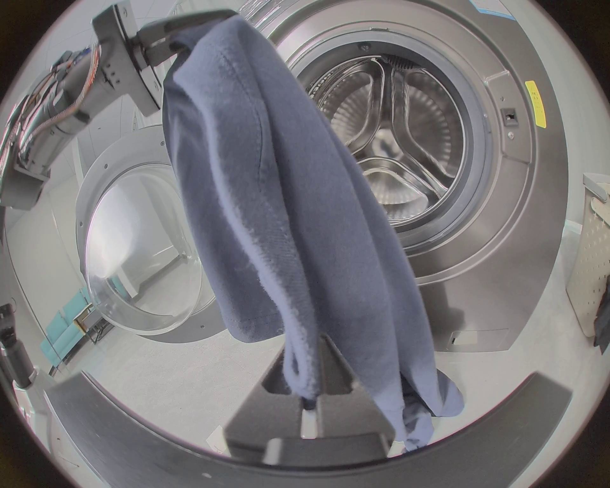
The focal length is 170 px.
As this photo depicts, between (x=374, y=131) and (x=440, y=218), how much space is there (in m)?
0.338

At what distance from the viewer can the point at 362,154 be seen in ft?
1.448

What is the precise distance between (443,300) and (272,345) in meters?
0.528

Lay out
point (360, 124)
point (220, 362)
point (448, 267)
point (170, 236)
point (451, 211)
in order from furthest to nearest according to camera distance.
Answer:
point (220, 362) > point (360, 124) > point (170, 236) > point (448, 267) > point (451, 211)

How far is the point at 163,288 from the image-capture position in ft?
0.866

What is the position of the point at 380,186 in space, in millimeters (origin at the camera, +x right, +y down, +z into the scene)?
(228, -174, 461)

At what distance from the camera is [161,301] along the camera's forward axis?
26.6 cm

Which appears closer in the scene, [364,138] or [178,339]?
[178,339]

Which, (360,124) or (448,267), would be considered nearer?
(448,267)

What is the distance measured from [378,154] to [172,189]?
0.507 m

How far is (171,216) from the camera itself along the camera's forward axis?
0.242m

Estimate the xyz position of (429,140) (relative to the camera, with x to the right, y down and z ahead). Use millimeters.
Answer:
(325, -271, 325)

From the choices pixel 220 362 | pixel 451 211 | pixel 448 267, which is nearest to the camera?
pixel 451 211

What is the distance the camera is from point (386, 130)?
361 mm

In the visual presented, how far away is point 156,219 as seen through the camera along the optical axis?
0.232m

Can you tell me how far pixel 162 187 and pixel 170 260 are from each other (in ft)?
0.446

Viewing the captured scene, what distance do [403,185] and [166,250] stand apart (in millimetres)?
603

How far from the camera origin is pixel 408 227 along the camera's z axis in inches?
9.77

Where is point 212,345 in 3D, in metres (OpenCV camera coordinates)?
(-0.403, 0.442, 0.588)

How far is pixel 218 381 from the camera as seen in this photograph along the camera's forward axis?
1.369 ft

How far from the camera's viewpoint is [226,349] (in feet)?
1.813

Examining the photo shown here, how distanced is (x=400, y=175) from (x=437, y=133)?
0.525 ft
